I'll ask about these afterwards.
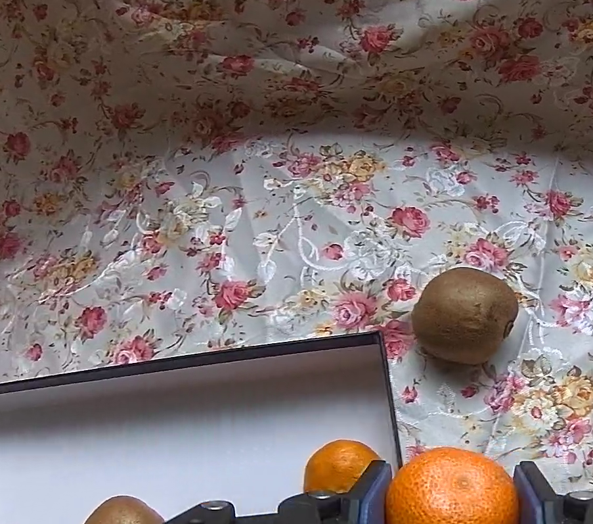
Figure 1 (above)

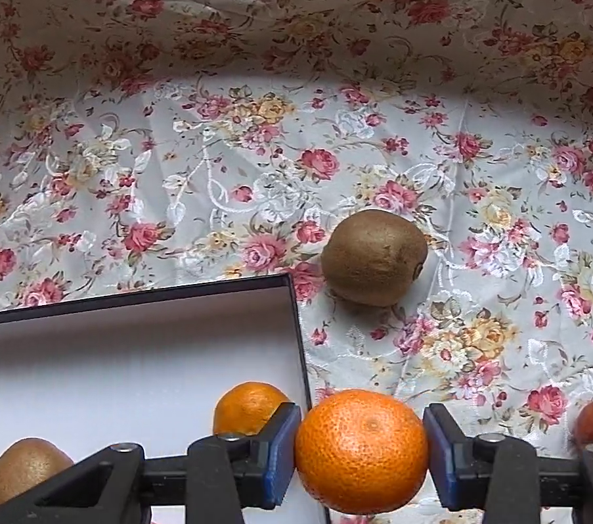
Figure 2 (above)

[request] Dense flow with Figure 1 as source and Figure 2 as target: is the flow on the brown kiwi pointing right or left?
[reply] Left.
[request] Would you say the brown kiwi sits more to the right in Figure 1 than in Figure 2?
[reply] Yes.
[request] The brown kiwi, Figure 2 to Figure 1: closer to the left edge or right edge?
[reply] Right edge.
